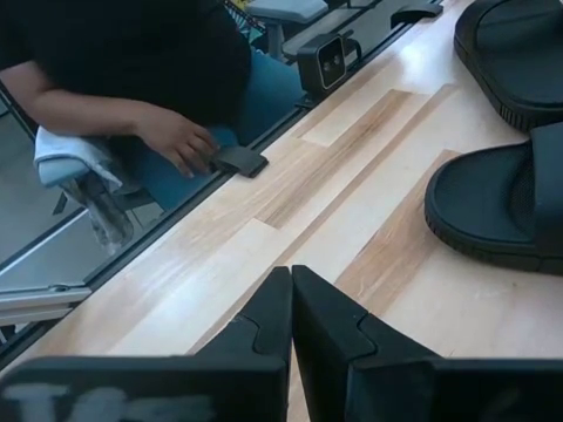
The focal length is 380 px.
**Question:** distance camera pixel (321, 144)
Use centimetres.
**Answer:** Approximately 35.1 centimetres.

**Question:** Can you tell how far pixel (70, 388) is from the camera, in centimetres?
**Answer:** It's roughly 3.5 centimetres from the lens.

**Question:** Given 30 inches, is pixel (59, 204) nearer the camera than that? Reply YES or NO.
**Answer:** NO

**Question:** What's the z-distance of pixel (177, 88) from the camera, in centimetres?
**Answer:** About 55.5 centimetres from the camera.

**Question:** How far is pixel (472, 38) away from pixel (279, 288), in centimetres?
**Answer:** Somewhere around 39.5 centimetres.

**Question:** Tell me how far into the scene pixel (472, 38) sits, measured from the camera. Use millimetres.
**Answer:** Pixel (472, 38) sits about 382 millimetres away.

